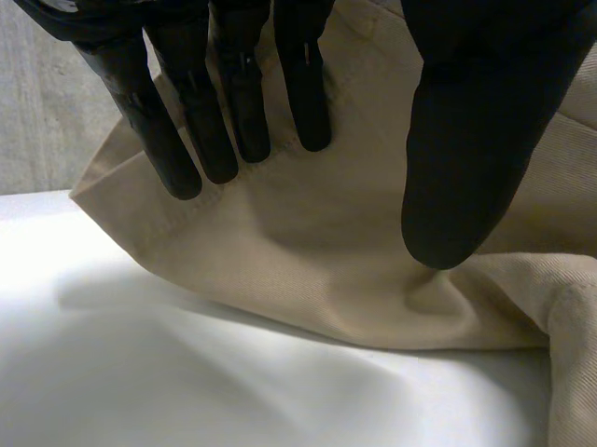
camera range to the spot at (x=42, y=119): 449 millimetres.
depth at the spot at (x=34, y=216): 374 millimetres.
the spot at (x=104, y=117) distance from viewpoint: 500 millimetres.
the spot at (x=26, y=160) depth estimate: 445 millimetres.
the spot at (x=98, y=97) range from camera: 489 millimetres.
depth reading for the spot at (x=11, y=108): 425 millimetres.
